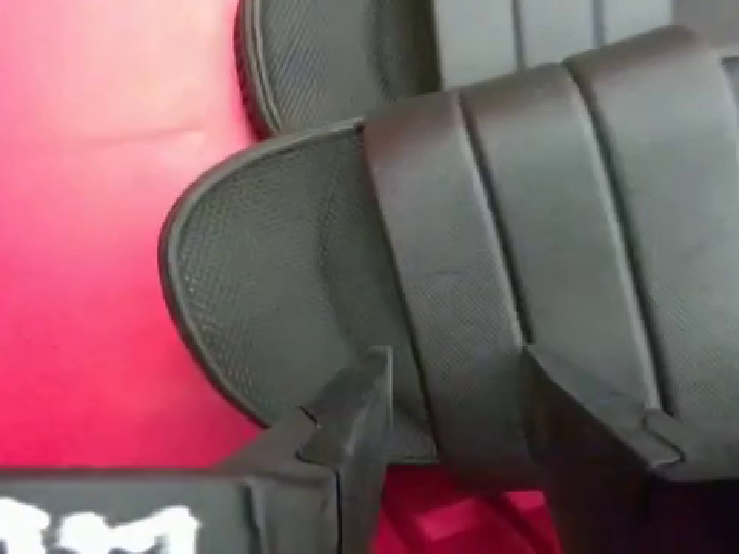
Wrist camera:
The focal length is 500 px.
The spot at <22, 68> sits 15 cm from the camera.
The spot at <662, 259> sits 10 cm from the camera.
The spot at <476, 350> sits 11 cm from the camera.
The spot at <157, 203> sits 17 cm from the camera.
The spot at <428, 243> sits 11 cm from the camera.
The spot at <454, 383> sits 11 cm from the camera.
